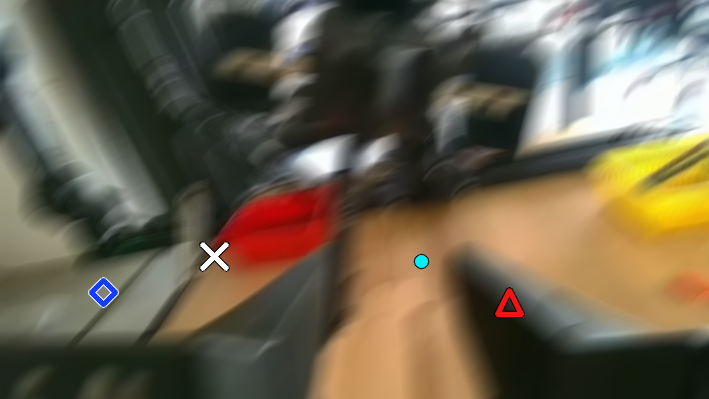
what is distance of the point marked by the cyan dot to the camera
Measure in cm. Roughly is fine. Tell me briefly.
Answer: Around 44 cm.
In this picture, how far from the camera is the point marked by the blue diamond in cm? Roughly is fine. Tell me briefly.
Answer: Around 219 cm.
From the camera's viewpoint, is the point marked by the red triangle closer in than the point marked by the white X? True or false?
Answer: true
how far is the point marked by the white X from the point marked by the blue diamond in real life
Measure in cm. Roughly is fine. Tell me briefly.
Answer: Approximately 216 cm.
